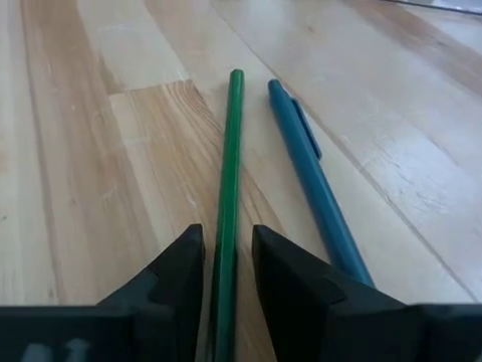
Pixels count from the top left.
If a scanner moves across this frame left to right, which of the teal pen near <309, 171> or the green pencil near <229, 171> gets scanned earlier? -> the green pencil
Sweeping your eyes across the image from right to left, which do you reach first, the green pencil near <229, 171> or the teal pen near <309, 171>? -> the teal pen
